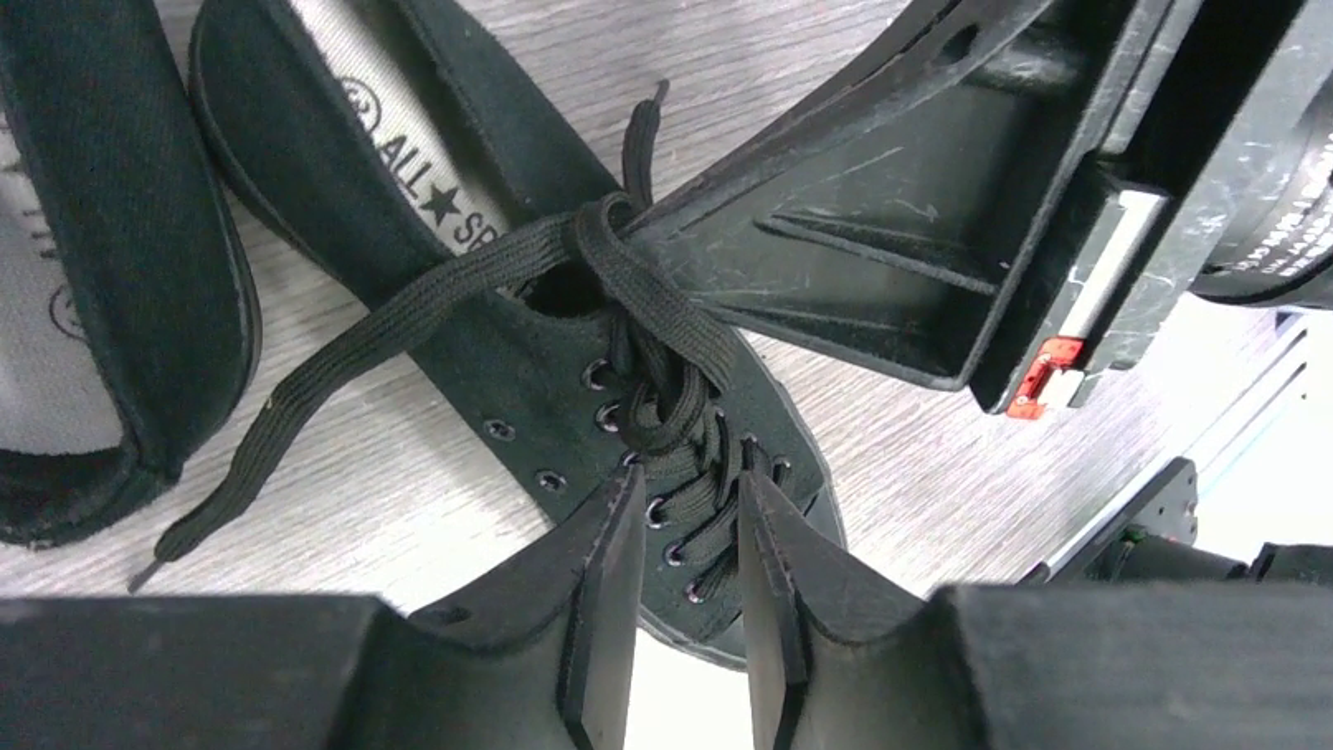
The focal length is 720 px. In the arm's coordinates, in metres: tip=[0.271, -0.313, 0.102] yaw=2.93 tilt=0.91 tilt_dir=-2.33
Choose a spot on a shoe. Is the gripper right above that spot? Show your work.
Shoe: at (129, 306)
Going straight down, the gripper lands at: (611, 458)
Gap right in the picture ≈ -0.091 m
Gap up in the picture ≈ 0.037 m
Picture right, in the arm's axes = (cos(yaw), sin(yaw)) = (cos(2.93), sin(2.93)) = (-0.978, 0.210)
Picture up, in the arm's axes = (-sin(yaw), cos(yaw)) = (-0.210, -0.978)
Move = gap right × picture right + gap up × picture up = -0.091 × (-0.978, 0.210) + 0.037 × (-0.210, -0.978) = (0.081, -0.055) m
New position = tip + move = (0.271, -0.313) + (0.081, -0.055) = (0.352, -0.368) m
Distance to move = √(0.081² + (-0.055)²) = 0.098 m
Lined up (within 0.02 m)? 0.098 ≥ 0.02, so no
